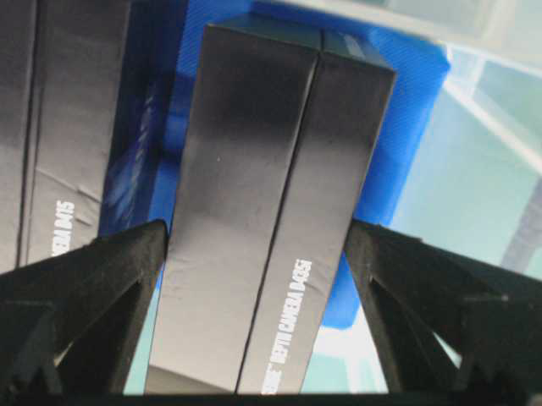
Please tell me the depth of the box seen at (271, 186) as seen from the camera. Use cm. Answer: 15 centimeters
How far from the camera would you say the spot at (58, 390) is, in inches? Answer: 4 inches
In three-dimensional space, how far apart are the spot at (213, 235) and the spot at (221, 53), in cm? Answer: 5 centimeters
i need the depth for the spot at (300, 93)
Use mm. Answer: 134 millimeters
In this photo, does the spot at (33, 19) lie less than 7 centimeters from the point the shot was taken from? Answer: no
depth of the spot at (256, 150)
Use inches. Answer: 6 inches
